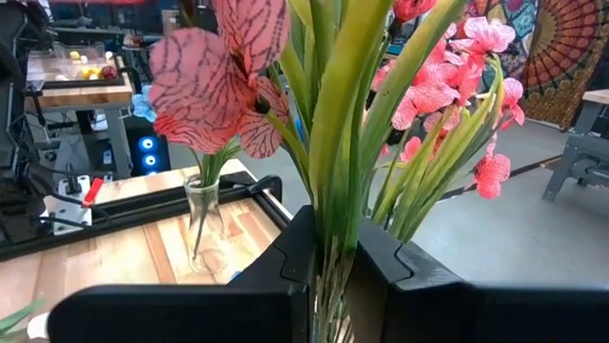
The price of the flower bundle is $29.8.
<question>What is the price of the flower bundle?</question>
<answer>$29.8</answer>
<question>The spot at pixel (527, 232) — depth? (in m)</question>
<answer>2.04</answer>
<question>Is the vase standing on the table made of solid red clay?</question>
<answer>No, it's clear and see-through.</answer>
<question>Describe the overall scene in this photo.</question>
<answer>A black gripper is holding a bunch of artificial flowers with green stems and pink-red petals in a workshop or lab. Behind it is a wooden table with a clear vase that already has a flower in it. Other workbenches, equipment and patterned wall hangings are visible in the background.</answer>
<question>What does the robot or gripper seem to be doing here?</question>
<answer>It seems to be arranging artificial flowers, likely putting them into a vase.</answer>
